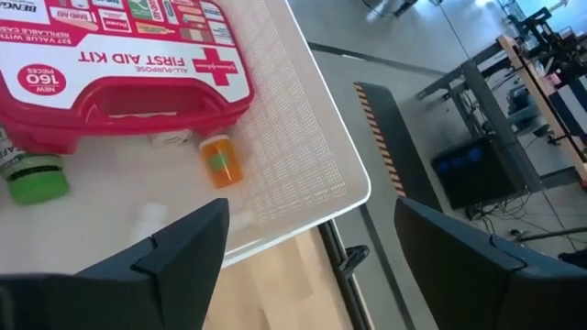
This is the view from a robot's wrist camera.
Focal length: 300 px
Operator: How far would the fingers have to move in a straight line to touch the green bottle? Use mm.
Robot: approx. 301 mm
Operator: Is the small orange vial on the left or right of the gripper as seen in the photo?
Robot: left
